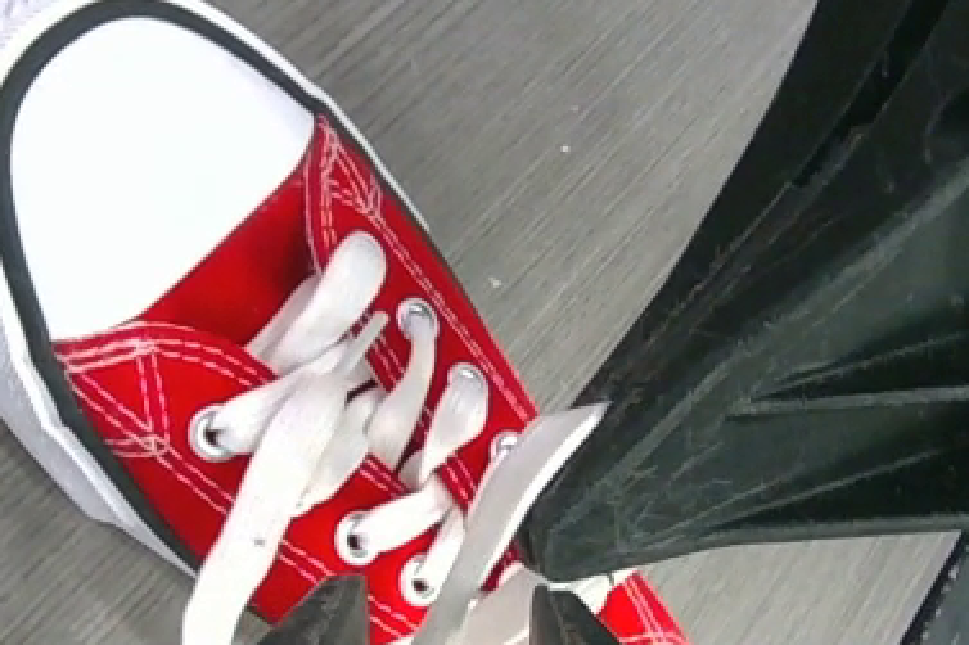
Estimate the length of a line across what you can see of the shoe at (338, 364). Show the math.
True size ≈ 8.0 cm
Opposite edges: (137, 536), (448, 271)
Size in pixels = sqrt((448 - 137)^2 + (536 - 271)^2) = 409 px
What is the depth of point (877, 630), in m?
0.397
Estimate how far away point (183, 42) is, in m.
0.184
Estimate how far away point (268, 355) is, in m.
0.197
